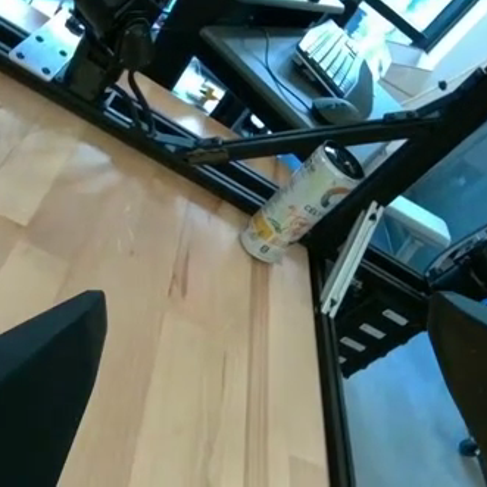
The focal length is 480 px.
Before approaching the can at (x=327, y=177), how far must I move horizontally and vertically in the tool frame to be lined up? right by 9.6 centimeters; down by 6.3 centimeters
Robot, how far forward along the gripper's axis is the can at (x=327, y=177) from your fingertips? 37.9 centimeters
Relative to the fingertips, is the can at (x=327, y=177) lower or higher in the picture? higher
